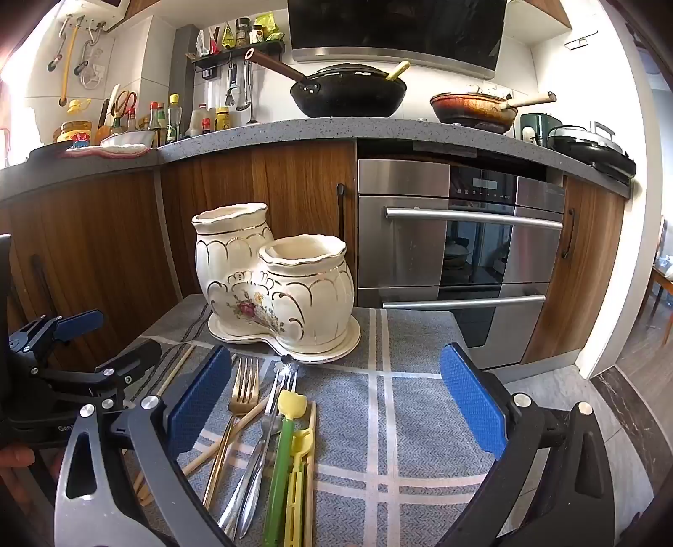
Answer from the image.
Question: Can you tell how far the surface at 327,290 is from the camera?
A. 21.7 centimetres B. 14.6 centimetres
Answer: A.

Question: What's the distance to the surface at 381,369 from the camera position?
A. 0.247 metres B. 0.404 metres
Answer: A.

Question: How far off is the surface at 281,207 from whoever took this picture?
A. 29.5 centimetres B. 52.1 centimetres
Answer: B.

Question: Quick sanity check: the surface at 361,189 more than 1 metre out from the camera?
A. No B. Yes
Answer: A.

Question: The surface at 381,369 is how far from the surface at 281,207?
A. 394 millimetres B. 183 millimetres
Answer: A.

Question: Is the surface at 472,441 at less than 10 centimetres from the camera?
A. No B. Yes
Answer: A.

